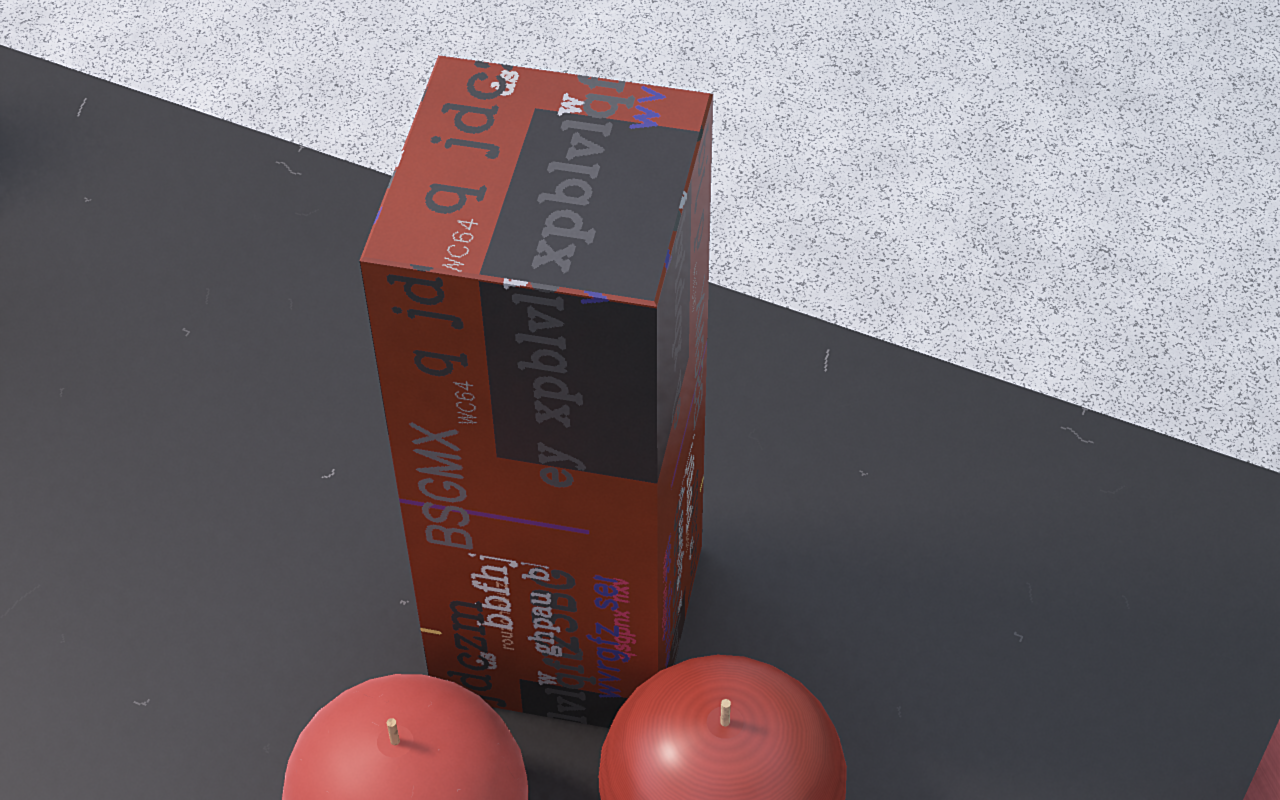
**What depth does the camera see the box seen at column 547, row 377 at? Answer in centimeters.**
Somewhere near 52.2 cm.

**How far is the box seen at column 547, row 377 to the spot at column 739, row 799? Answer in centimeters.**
Roughly 13.2 cm.

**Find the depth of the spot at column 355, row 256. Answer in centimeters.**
It's roughly 77.1 cm from the lens.

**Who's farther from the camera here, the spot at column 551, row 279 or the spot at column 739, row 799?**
The spot at column 739, row 799 sits farther back.

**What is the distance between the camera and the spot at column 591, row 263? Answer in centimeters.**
Roughly 50.0 cm.

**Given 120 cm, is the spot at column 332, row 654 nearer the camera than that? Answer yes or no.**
yes

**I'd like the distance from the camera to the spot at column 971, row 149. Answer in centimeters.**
About 169.2 cm.

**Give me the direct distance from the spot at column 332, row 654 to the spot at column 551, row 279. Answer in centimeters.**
Looks like 21.6 cm.

